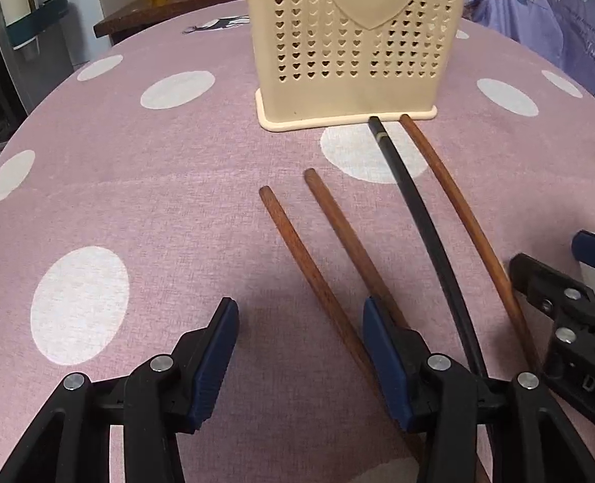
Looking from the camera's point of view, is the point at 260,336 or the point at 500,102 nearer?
the point at 260,336

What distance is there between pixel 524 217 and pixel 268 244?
150mm

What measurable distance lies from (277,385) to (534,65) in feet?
1.649

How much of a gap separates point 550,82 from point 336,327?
432 mm

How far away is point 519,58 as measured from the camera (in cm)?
30.9

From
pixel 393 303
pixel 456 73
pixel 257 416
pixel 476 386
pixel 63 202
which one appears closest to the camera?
pixel 476 386

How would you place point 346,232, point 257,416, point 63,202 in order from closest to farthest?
1. point 257,416
2. point 346,232
3. point 63,202

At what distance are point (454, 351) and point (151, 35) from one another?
0.516 meters

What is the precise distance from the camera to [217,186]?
170 mm

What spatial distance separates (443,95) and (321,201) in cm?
16.7

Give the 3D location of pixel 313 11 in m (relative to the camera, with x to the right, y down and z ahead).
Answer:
(0.008, -0.121, 0.133)

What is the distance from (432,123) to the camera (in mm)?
201

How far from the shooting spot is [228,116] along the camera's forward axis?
210 millimetres

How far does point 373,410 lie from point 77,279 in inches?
6.15

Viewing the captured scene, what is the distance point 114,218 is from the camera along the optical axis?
0.160 meters

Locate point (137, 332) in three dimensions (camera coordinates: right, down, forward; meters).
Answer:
(-0.071, 0.041, 0.124)

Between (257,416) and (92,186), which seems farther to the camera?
(92,186)

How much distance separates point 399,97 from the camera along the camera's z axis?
0.617ft

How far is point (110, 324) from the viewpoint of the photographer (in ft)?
0.410

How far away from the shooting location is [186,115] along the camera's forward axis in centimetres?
21.4

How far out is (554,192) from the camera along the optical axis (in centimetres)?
16.3

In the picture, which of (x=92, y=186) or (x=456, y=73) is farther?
(x=456, y=73)

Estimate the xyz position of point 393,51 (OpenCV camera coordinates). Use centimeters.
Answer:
(5.8, -11.4, 15.8)
